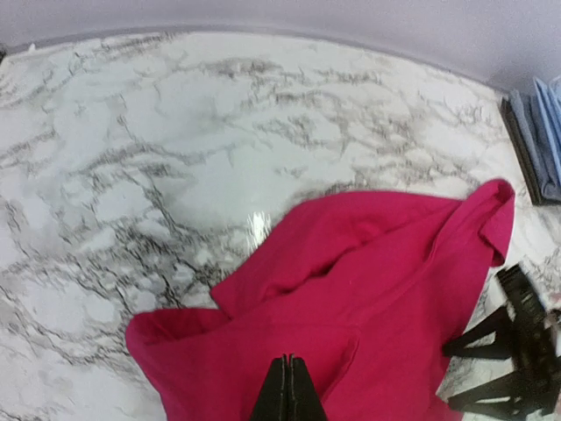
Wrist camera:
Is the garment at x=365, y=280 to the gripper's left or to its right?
right
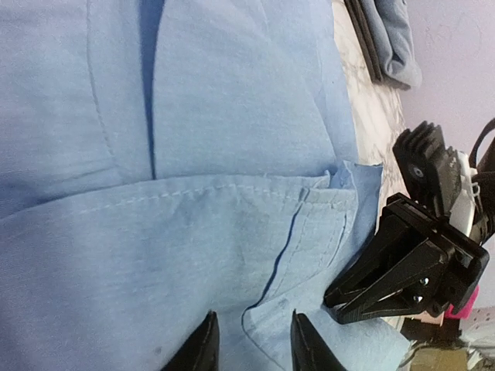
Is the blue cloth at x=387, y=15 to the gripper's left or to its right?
right
